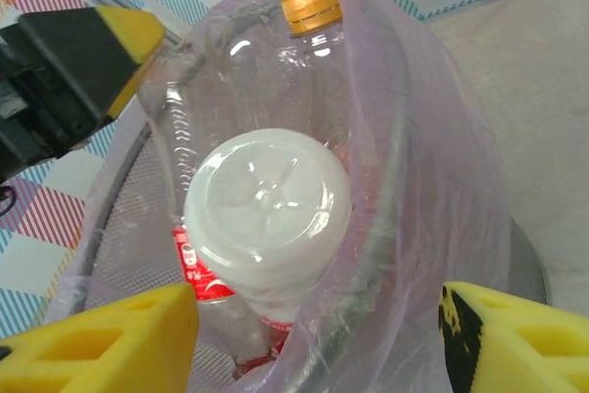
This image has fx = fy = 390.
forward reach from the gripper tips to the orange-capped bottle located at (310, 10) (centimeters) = 12.2
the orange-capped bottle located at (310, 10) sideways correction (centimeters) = left by 0.2
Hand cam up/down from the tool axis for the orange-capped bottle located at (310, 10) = up
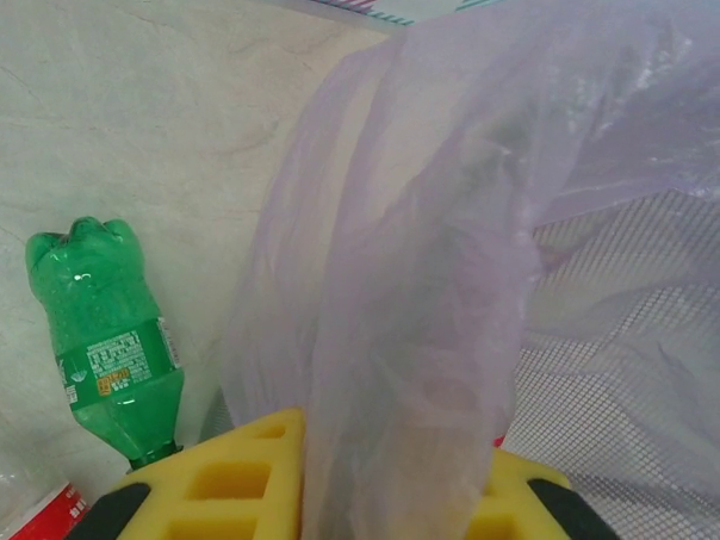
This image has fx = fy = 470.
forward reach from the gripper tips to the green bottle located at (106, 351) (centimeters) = 13.1
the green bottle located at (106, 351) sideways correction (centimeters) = left by 11.9
